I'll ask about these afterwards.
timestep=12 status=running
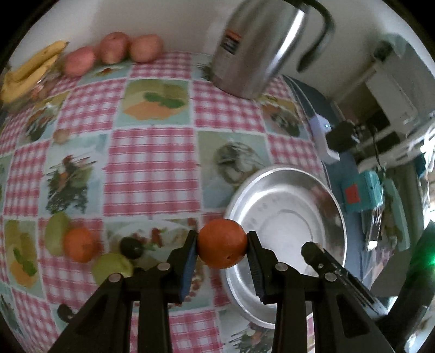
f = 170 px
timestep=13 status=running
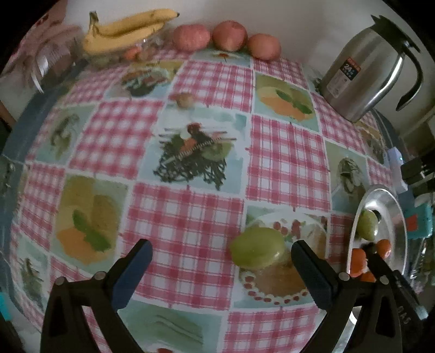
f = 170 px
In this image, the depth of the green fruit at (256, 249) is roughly 13.4 cm.
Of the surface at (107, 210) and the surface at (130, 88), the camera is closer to the surface at (107, 210).
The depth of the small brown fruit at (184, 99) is 18.9 cm.
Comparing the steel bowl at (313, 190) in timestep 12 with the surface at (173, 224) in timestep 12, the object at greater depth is the steel bowl at (313, 190) in timestep 12.
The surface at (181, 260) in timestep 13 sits 15.6 cm from the camera.
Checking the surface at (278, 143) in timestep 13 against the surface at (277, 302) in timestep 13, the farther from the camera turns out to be the surface at (278, 143) in timestep 13.
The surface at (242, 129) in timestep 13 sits 20.8 cm from the camera.
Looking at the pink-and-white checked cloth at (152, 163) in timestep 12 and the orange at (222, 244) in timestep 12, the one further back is the pink-and-white checked cloth.
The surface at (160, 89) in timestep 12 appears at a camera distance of 23.6 cm.
